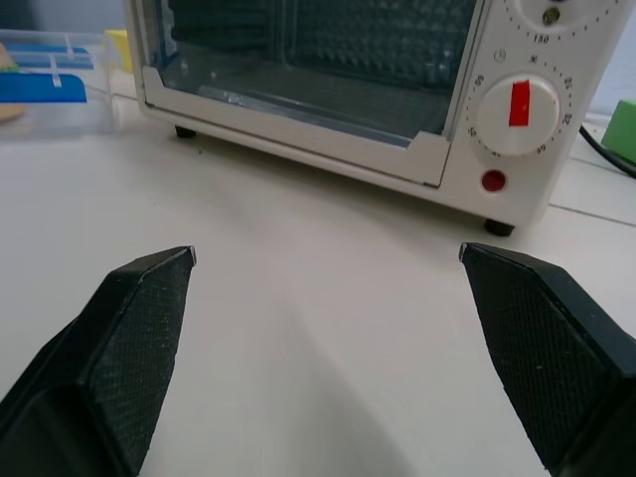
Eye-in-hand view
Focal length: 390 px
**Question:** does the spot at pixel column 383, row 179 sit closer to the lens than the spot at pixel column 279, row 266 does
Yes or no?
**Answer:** no

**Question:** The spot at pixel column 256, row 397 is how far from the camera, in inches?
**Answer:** Roughly 5.7 in from the viewpoint.

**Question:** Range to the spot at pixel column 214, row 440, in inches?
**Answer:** Estimated at 5.1 in.

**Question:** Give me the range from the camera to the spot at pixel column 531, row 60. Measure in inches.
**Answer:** Estimated at 7.8 in.

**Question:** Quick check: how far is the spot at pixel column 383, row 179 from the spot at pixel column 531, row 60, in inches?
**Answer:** 4.0 in or so.

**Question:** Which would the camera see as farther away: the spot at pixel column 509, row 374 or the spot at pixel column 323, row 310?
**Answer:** The spot at pixel column 323, row 310 lies farther out.

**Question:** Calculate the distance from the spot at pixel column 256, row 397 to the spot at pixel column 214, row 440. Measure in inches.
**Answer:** About 0.8 in apart.

